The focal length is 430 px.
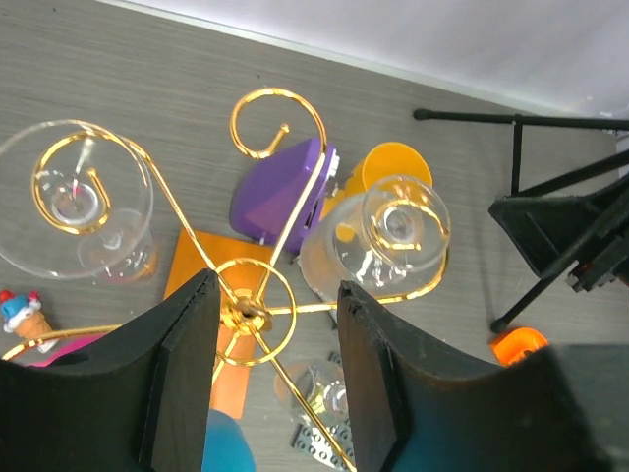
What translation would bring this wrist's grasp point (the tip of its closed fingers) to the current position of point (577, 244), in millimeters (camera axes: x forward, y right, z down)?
(168, 202, -13)

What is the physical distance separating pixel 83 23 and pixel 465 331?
27.44 inches

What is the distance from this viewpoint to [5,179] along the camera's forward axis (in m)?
0.481

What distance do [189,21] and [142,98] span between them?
0.145 metres

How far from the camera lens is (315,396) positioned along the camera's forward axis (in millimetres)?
544

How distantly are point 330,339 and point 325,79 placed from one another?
393 mm

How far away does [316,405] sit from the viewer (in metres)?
0.539

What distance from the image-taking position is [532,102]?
2.627 ft

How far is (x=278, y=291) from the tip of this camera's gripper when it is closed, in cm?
42.2

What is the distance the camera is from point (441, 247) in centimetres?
25.1

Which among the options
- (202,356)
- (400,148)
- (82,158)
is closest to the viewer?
(202,356)

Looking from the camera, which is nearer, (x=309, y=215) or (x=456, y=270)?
(x=309, y=215)

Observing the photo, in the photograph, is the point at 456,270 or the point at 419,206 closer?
the point at 419,206

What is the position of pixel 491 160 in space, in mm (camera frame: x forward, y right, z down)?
(733, 297, -127)

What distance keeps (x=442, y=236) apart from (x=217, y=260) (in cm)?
33.6

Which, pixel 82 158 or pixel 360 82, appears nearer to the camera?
pixel 82 158

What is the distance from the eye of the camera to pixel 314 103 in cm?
64.6

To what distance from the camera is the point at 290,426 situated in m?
0.533

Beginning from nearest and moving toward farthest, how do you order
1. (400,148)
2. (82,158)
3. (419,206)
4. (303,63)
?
(82,158)
(419,206)
(400,148)
(303,63)

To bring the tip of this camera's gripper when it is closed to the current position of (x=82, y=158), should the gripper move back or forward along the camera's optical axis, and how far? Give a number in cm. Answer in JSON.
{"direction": "forward", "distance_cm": 5.1}

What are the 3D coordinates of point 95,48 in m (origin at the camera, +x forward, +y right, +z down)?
(0.554, -0.296, -0.254)

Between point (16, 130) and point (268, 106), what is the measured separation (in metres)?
0.330

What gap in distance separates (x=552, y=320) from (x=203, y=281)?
2.344 feet

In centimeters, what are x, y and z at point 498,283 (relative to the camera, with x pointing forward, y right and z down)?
(68.4, 28.8, 7.5)

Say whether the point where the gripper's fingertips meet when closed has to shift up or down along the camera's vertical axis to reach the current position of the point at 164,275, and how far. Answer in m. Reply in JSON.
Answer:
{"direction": "down", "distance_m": 0.031}

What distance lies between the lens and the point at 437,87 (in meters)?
0.731

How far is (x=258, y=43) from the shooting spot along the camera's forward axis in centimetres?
63.7
